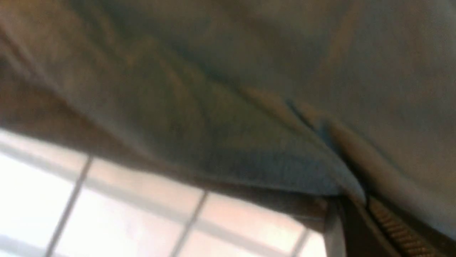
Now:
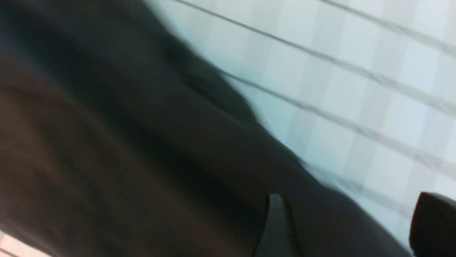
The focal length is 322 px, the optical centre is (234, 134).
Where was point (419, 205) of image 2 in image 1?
on the gripper
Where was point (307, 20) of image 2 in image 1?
out of view
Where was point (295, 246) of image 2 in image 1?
on the gripper
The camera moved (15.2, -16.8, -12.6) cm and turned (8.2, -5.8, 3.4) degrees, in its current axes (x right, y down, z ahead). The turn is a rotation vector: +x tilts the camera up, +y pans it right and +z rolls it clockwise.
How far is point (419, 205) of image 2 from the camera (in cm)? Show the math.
Same point in image 1: it moves with the camera, so can't triangulate
Estimated depth ≈ 10.4 cm
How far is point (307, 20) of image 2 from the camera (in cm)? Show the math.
Same point in image 1: out of view, so can't triangulate
Estimated depth ≈ 24.9 cm
